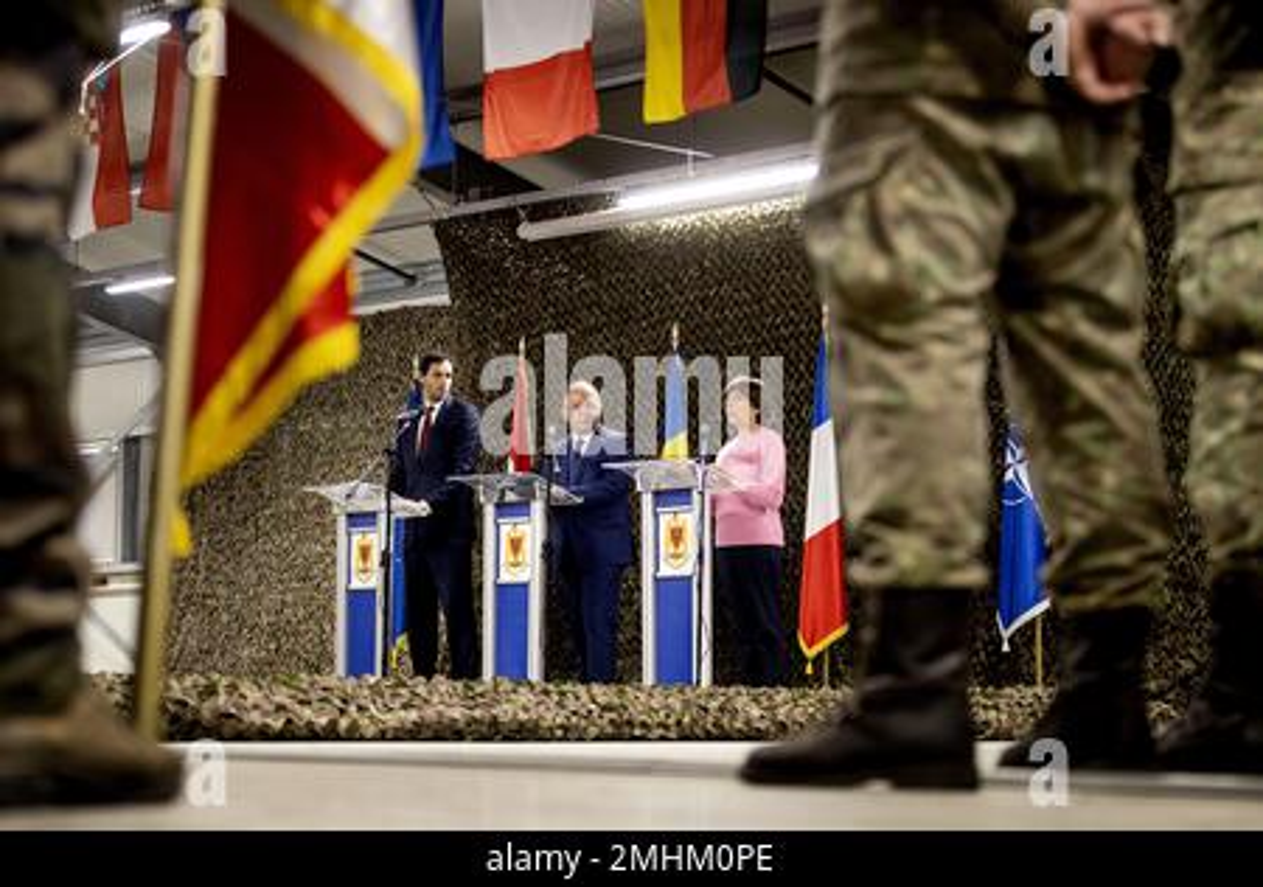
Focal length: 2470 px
will need to grip the camouflage trouser near (933,321), how wide is it
Tell me briefly. roughly 0.4m
If I'm looking through this camera, how far away is the military boot near (893,705)? Tell me briefly. Looks like 3.0m.
Okay, and how long is the military boot near (893,705)? Tell me briefly. close to 0.3m
Distance of the camouflage trouser near (933,321) from the lens? Tell me briefly. Roughly 3.1m from the viewpoint.
